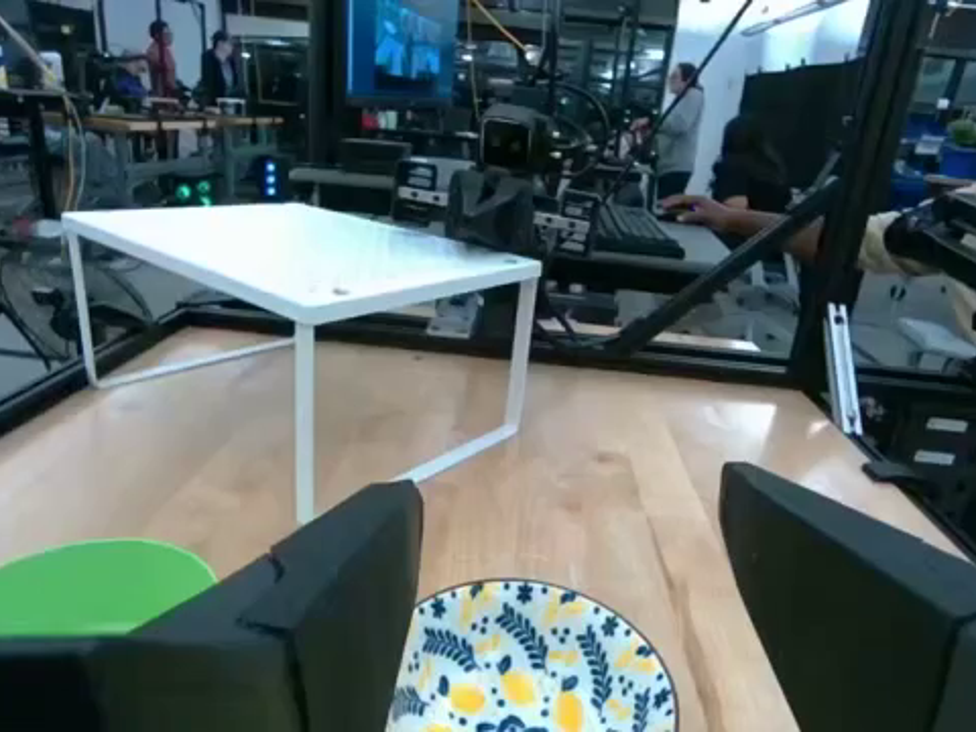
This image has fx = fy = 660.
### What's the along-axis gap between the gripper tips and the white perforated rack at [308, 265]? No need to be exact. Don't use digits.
Three hundred forty-five millimetres.

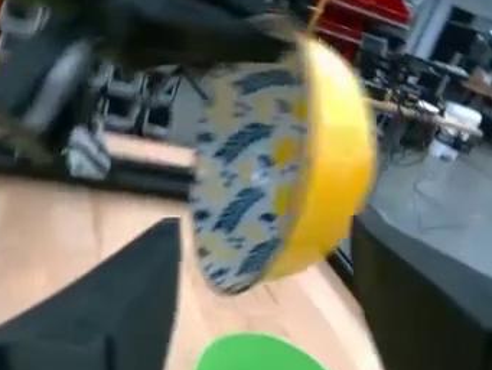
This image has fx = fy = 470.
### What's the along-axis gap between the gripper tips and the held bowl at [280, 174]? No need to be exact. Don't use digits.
One hundred sixteen millimetres.

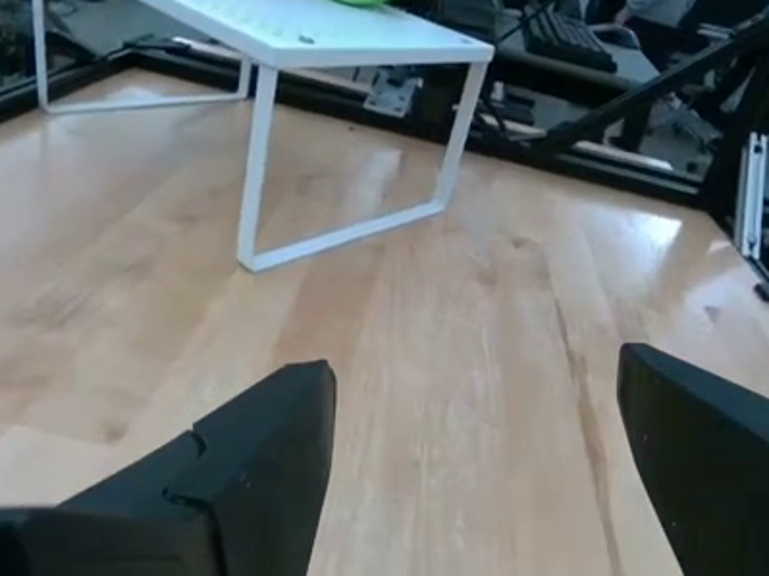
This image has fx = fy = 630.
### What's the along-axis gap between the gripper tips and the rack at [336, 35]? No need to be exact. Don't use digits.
Three hundred forty-two millimetres.

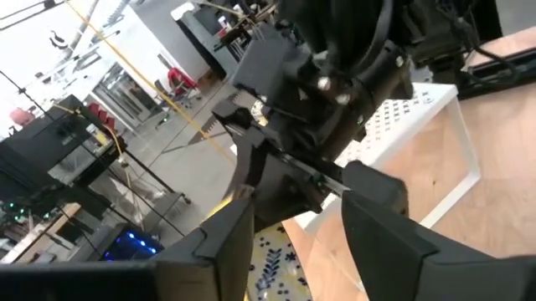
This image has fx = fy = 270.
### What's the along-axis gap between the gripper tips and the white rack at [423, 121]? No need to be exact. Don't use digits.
One hundred ninety-three millimetres.

